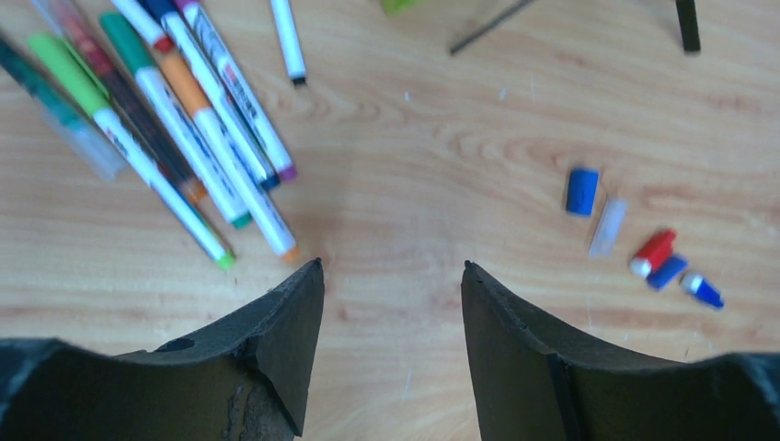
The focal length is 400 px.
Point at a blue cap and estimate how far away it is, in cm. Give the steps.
Location: (583, 176)
Opposite edges: (578, 214), (585, 168)
Apparent size = √((585 − 578)² + (214 − 168)²) = 47 px
Physical size ≈ 3.1 cm
Distance from the camera = focal length × physical size ÷ apparent size = 400 × 3.1 ÷ 47 = 26.4 cm
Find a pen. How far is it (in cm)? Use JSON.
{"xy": [50, 48], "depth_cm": 18.7}
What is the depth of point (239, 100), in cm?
21.0
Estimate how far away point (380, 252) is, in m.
0.248
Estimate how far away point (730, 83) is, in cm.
30.2
